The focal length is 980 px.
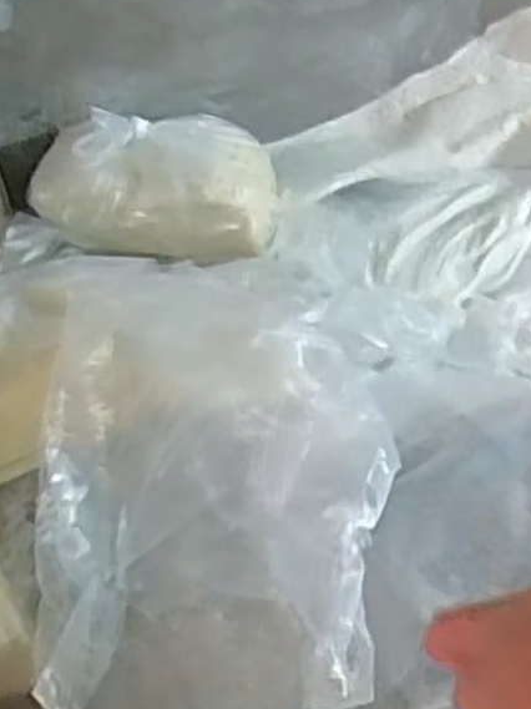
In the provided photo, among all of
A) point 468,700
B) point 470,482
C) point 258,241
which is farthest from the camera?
point 258,241

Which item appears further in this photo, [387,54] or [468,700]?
[387,54]

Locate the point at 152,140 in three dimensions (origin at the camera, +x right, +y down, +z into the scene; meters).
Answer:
(-0.081, -0.153, 0.718)

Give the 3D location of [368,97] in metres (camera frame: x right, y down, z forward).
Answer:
(0.093, -0.230, 0.898)

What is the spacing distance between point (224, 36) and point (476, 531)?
1.518ft

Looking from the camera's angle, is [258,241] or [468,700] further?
[258,241]

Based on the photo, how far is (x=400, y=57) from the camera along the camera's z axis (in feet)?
2.911

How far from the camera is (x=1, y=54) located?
2.391ft

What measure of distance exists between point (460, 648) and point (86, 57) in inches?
21.48

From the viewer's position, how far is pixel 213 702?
519 millimetres

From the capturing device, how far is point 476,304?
738mm

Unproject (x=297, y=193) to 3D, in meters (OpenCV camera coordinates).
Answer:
(0.027, -0.135, 0.840)

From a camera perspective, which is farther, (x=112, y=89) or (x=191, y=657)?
(x=112, y=89)

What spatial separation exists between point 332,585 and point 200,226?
0.326m

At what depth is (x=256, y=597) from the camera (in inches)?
21.93

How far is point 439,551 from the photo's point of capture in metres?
0.556

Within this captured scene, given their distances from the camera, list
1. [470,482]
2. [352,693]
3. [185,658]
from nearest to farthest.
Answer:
[352,693] → [185,658] → [470,482]

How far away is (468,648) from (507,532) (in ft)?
0.529

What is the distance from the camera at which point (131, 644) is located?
0.543 metres

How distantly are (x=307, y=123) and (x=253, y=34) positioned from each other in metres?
0.100

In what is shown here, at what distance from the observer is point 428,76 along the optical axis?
0.902 metres

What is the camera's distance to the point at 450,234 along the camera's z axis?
0.797m

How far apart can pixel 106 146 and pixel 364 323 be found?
9.01 inches
